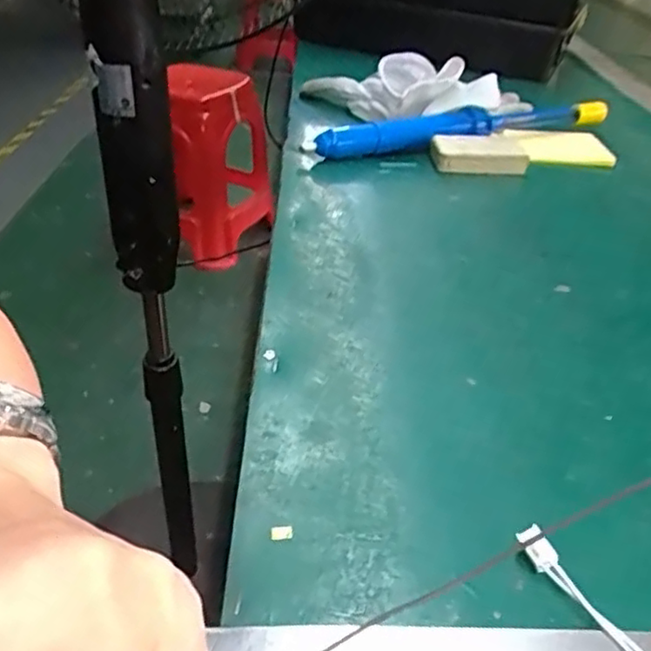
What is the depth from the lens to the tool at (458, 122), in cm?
60.9
